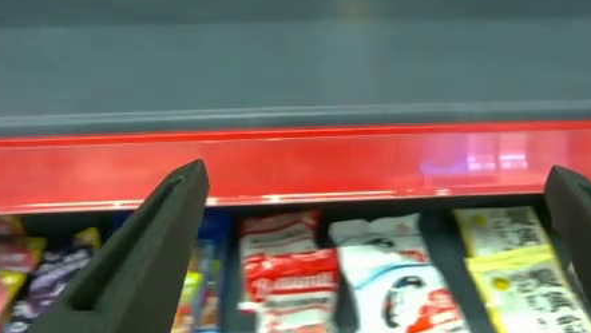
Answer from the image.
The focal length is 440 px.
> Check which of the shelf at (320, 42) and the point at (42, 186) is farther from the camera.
The shelf at (320, 42).
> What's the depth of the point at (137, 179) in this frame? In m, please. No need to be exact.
0.23 metres.
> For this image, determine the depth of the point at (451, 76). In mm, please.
244 millimetres.
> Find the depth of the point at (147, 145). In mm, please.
227 millimetres.
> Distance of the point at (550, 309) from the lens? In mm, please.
505 millimetres.
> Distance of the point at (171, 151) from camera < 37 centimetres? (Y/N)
Y.
